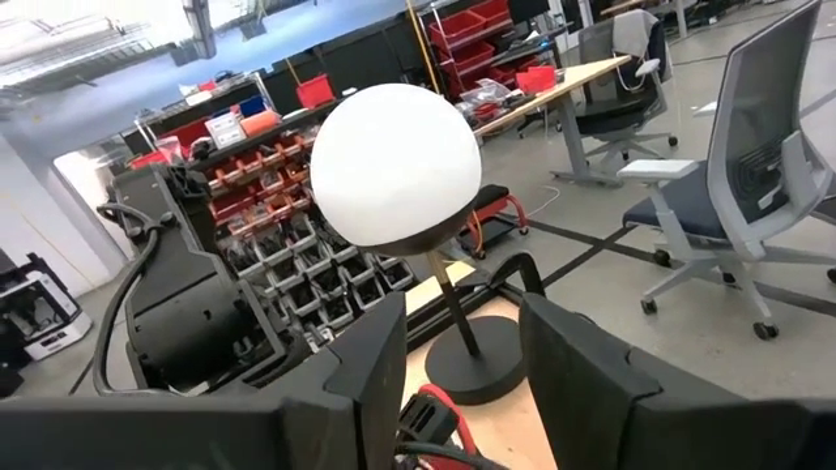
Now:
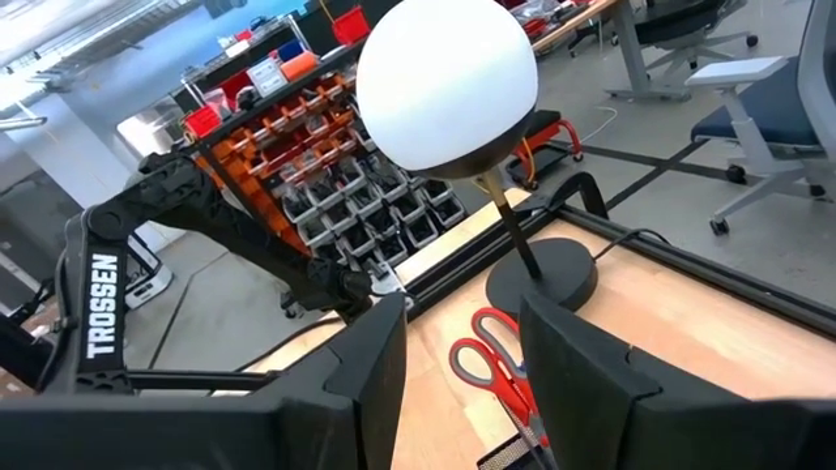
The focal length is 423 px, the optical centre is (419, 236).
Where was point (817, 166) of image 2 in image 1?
[727, 257]
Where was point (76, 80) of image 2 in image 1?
[16, 109]
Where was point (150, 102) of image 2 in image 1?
[97, 139]
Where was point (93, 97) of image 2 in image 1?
[33, 127]
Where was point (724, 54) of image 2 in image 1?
[650, 149]
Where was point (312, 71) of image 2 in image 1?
[272, 129]
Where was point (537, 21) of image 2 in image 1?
[490, 105]
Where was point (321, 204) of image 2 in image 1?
[268, 259]
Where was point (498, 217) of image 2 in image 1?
[440, 292]
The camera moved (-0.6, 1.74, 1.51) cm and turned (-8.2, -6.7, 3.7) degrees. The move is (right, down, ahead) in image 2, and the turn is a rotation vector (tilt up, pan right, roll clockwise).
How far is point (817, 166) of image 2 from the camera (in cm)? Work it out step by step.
Same point in image 1: (727, 257)
Lens distortion: small
With the camera's turn undone = (727, 257) rotated by (8.2, 6.7, -3.7) degrees = (811, 171)
Disparity in x = 811 - 817 = -6 px, too small to triangulate
Estimated depth: about 124.8 cm
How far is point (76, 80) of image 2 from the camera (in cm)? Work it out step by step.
Same point in image 1: (16, 109)
Lens distortion: small
With the camera's turn undone = (16, 109) rotated by (8.2, 6.7, -3.7) degrees = (77, 80)
Disparity in x = 77 - 76 = 1 px, too small to triangulate
Estimated depth: about 454.9 cm
